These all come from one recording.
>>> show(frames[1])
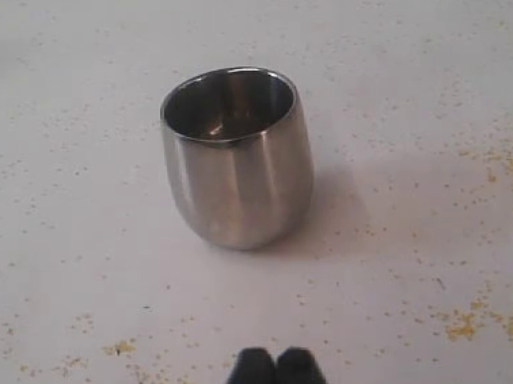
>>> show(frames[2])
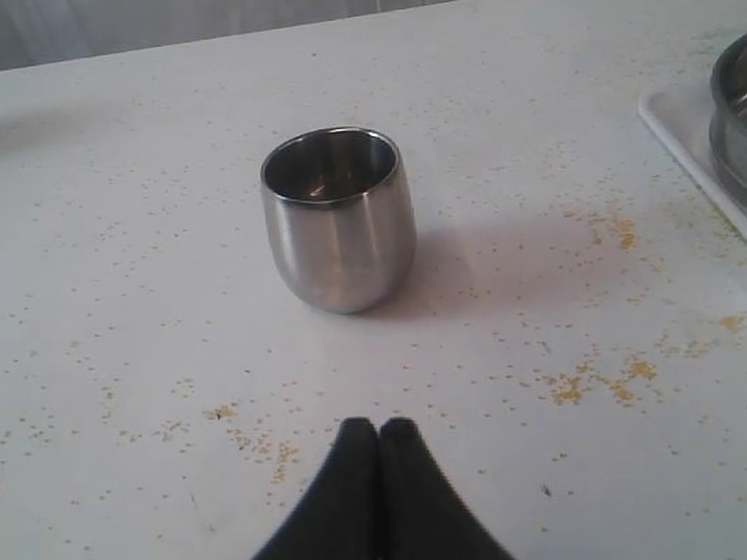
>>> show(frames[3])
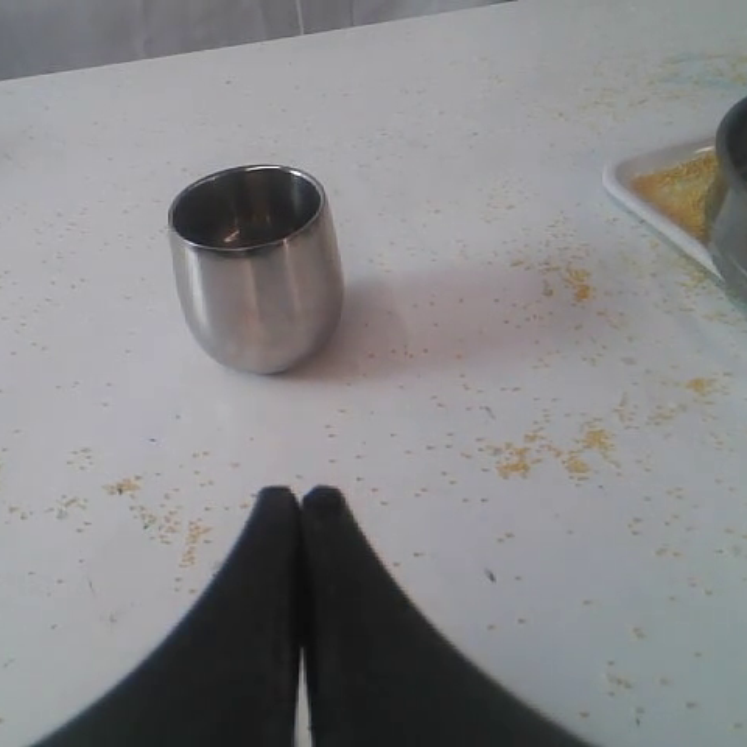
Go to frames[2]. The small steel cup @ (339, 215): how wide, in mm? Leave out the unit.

71

